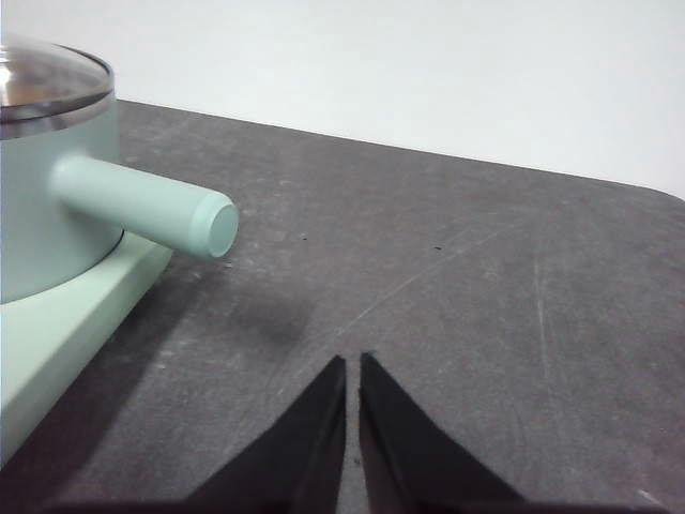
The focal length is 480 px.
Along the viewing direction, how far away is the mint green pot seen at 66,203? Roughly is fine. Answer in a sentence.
The mint green pot seen at 66,203 sits 23 cm from the camera.
